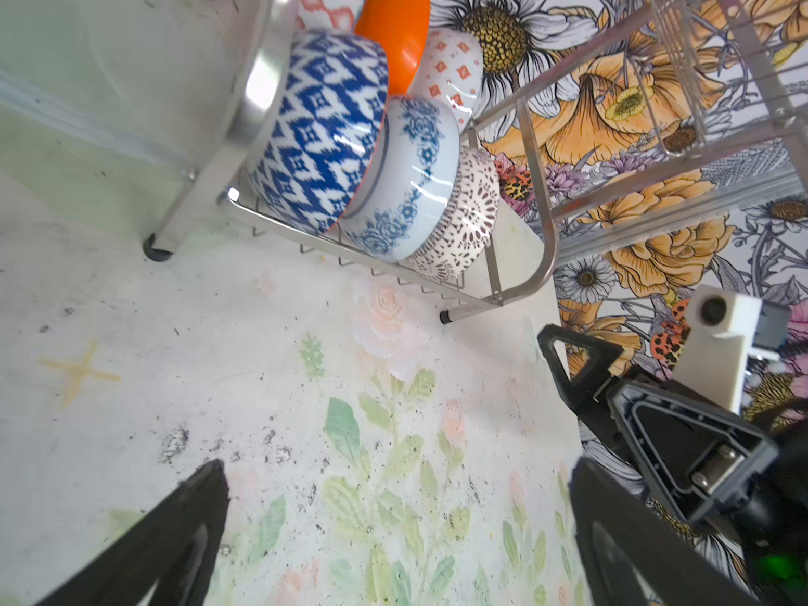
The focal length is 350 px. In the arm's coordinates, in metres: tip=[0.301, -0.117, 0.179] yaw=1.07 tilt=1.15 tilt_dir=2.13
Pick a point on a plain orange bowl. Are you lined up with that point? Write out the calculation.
Plain orange bowl: at (395, 29)
Spot straight below the gripper: (173, 477)
Error right in the picture ≈ 0.034 m
Error up in the picture ≈ 0.275 m
Picture right, in the arm's axes = (cos(yaw), sin(yaw)) = (cos(1.07), sin(1.07)) = (0.480, 0.877)
Picture up, in the arm's axes = (-sin(yaw), cos(yaw)) = (-0.877, 0.480)
Move = error right · picture right + error up · picture up = 0.034 · (0.480, 0.877) + 0.275 · (-0.877, 0.480) = (-0.225, 0.162) m
Goal = tip + move = (0.301, -0.117) + (-0.225, 0.162) = (0.076, 0.045) m
Length of the move = √((-0.225)² + 0.162²) = 0.277 m
Lined up (within 0.02 m)? 0.277 ≥ 0.02, so no
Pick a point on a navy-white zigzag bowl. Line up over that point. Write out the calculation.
Navy-white zigzag bowl: at (318, 138)
Spot straight below the gripper: (173, 477)
Error right in the picture ≈ -0.013 m (measured in the arm's xy plane; from this camera angle, the point appears right of the landing spot)
Error up in the picture ≈ 0.139 m
Picture right, in the arm's axes = (cos(yaw), sin(yaw)) = (cos(1.07), sin(1.07)) = (0.480, 0.877)
Picture up, in the arm's axes = (-sin(yaw), cos(yaw)) = (-0.877, 0.480)
Move = error right · picture right + error up · picture up = -0.013 · (0.480, 0.877) + 0.139 · (-0.877, 0.480) = (-0.128, 0.055) m
Goal = tip + move = (0.301, -0.117) + (-0.128, 0.055) = (0.173, -0.062) m
Length of the move = √((-0.128)² + 0.055²) = 0.139 m
Lined up before moving (within 0.02 m)? 0.139 ≥ 0.02, so no
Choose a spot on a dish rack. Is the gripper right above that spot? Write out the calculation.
Dish rack: at (260, 90)
Spot straight below the gripper: (173, 477)
Error right in the picture ≈ -0.047 m (measured in the arm's xy plane; from this camera angle, the point appears right of the landing spot)
Error up in the picture ≈ 0.129 m
Picture right, in the arm's axes = (cos(yaw), sin(yaw)) = (cos(1.07), sin(1.07)) = (0.480, 0.877)
Picture up, in the arm's axes = (-sin(yaw), cos(yaw)) = (-0.877, 0.480)
Move = error right · picture right + error up · picture up = -0.047 · (0.480, 0.877) + 0.129 · (-0.877, 0.480) = (-0.136, 0.021) m
Goal = tip + move = (0.301, -0.117) + (-0.136, 0.021) = (0.165, -0.096) m
Length of the move = √((-0.136)² + 0.021²) = 0.138 m
Lined up (within 0.02 m)? 0.138 ≥ 0.02, so no
